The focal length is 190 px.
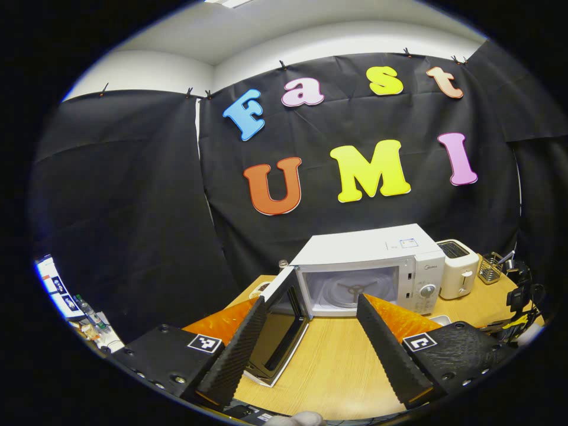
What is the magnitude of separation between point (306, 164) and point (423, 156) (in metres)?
0.56

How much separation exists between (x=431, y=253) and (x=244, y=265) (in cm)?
91.2

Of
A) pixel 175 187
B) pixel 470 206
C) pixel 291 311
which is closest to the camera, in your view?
pixel 291 311

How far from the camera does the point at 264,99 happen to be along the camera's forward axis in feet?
2.79

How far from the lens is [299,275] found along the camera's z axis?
1.529 ft

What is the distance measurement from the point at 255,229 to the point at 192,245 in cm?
36.1

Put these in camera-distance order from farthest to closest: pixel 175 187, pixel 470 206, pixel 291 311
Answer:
1. pixel 175 187
2. pixel 470 206
3. pixel 291 311

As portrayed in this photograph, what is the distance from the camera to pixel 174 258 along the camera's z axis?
2.766 feet

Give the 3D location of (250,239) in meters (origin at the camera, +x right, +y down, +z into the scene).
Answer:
(-0.176, 0.156, 0.960)

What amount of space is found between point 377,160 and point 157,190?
1.08 meters

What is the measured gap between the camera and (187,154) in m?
0.91

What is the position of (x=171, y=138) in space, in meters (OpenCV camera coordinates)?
(-0.651, -0.463, 0.848)

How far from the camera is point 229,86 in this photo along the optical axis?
2.930ft

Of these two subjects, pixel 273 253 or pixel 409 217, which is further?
pixel 273 253

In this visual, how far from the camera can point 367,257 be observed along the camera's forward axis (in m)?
0.40

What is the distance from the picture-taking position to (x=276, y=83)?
816mm

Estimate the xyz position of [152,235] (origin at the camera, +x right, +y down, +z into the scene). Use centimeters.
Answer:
(-67.8, 11.9, 79.1)

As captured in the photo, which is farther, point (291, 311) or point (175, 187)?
point (175, 187)

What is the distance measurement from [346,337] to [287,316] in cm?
17.5

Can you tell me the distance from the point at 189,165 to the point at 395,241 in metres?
1.03

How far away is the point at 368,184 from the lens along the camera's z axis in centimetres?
76.3

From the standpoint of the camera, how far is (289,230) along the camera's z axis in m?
0.90
